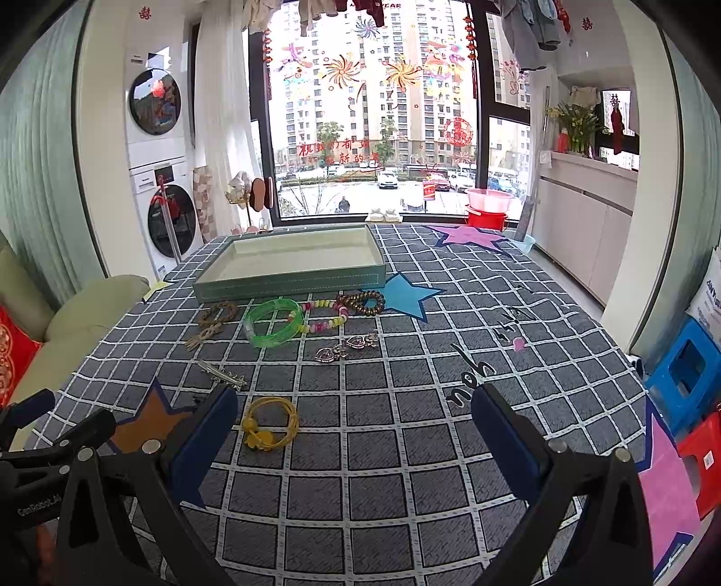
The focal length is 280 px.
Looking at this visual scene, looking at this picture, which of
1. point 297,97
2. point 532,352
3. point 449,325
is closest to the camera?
point 532,352

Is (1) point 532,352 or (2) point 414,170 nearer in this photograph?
(1) point 532,352

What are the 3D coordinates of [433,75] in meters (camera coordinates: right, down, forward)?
(0.625, -1.808, 1.521)

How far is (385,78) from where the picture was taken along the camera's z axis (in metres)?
1.584

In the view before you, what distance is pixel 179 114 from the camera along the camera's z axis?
1.286 m

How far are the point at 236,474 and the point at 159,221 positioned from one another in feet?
5.731

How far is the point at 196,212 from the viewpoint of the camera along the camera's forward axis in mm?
1754

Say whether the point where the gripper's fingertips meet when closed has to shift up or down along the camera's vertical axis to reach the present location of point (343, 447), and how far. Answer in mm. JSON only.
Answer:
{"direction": "down", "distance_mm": 69}

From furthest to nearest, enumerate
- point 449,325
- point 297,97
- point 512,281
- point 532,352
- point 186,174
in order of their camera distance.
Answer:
point 297,97
point 186,174
point 512,281
point 449,325
point 532,352

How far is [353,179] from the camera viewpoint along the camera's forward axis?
2077mm

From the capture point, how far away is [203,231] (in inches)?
72.95

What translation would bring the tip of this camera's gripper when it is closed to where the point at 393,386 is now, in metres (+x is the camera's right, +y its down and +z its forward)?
(0.035, 0.035, 0.111)

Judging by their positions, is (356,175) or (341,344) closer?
(341,344)

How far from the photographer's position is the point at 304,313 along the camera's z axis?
0.349 m

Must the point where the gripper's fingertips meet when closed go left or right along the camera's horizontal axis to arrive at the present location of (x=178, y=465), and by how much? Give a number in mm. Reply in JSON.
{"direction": "left", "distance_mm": 49}

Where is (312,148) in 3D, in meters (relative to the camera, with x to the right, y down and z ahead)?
(-0.328, -1.273, 1.948)

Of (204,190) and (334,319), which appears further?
(204,190)

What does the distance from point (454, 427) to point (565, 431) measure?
0.108 meters

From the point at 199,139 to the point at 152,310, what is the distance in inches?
81.96

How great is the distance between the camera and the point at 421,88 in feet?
5.253

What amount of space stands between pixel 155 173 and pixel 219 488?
1812mm

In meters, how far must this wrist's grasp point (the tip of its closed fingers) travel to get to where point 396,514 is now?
0.103

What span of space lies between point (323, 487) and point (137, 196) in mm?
1703

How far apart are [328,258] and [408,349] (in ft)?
0.877

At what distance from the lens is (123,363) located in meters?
0.265

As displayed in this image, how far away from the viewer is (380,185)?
2.087m

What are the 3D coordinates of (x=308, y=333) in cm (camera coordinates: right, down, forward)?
(-5.1, 2.9, 31.4)
